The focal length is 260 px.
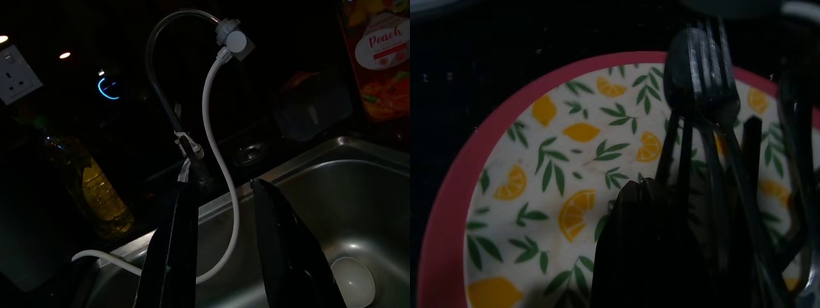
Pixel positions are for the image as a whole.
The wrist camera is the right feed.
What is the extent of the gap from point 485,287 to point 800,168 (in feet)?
0.520

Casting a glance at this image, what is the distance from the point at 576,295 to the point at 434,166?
0.105 m

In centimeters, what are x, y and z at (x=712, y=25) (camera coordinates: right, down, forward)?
(5.2, -7.0, 14.2)

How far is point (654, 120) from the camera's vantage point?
156mm

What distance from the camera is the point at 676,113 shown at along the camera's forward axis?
0.150 m

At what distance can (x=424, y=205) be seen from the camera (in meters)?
0.130

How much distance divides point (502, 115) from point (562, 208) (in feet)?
0.203

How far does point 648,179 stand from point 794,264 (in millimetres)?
76

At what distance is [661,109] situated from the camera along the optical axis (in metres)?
0.161

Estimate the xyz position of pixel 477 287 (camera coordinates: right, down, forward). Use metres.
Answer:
(-0.055, 0.053, 0.100)

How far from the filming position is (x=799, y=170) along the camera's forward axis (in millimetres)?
136

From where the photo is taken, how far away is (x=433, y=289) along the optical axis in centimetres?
9.7

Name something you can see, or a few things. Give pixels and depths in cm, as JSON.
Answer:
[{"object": "cutlery handles", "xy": [716, 173], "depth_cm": 11.5}]

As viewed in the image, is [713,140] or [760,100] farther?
[760,100]

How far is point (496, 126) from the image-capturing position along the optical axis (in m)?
0.137

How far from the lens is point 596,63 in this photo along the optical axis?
170 millimetres

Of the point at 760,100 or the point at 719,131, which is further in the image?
the point at 760,100

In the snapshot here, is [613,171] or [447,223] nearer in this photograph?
[447,223]
